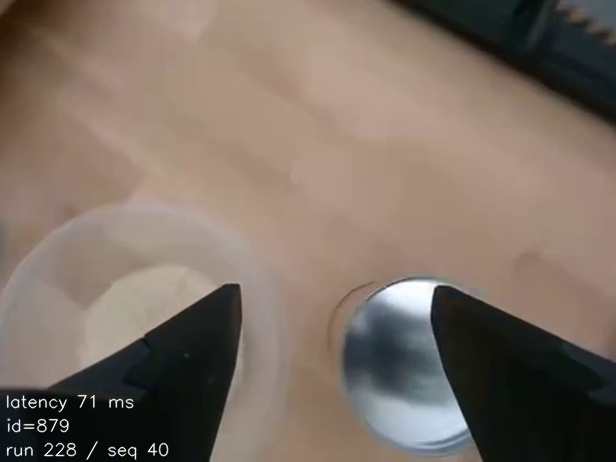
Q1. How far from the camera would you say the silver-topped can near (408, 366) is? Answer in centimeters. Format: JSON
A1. {"result_cm": 16.9}

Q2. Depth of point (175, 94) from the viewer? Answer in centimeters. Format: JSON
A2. {"result_cm": 28.4}

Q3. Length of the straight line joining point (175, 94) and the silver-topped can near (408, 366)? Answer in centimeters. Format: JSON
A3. {"result_cm": 22.9}

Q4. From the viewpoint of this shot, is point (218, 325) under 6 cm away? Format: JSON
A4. {"result": false}

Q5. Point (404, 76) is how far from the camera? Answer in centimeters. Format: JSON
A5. {"result_cm": 28.4}

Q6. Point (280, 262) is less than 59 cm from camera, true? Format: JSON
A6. {"result": true}

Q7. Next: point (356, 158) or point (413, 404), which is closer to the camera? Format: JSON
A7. {"result": "point (413, 404)"}

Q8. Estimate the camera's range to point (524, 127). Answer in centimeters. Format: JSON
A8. {"result_cm": 27.8}

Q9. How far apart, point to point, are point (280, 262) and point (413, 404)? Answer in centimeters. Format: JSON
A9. {"result_cm": 12.5}

